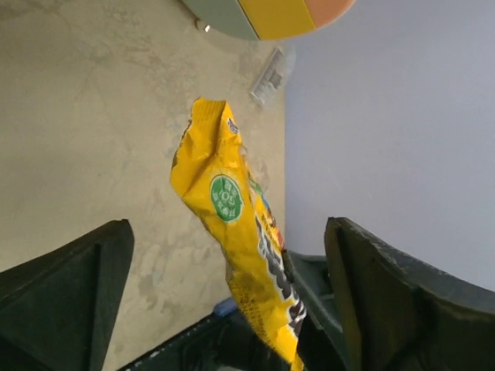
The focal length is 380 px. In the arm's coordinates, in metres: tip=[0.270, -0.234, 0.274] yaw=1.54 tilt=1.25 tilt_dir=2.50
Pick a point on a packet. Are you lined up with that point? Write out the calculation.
Packet: at (217, 187)
Going straight down, the gripper lands at: (229, 226)
Gap right in the image ≈ -0.020 m
Gap up in the image ≈ 0.015 m
Image right, in the arm's axes = (cos(yaw), sin(yaw)) = (cos(1.54), sin(1.54)) = (0.031, 1.000)
Image up, in the arm's axes = (-sin(yaw), cos(yaw)) = (-1.000, 0.031)
Move = gap right * image right + gap up * image up = -0.020 * (0.031, 1.000) + 0.015 * (-1.000, 0.031) = (-0.016, -0.020) m
Goal = tip + move = (0.270, -0.234) + (-0.016, -0.020) = (0.254, -0.254) m
Distance to move = sqrt((-0.016)^2 + (-0.020)^2) = 0.026 m
Lined up (within 0.02 m)? 0.026 >= 0.02, so no
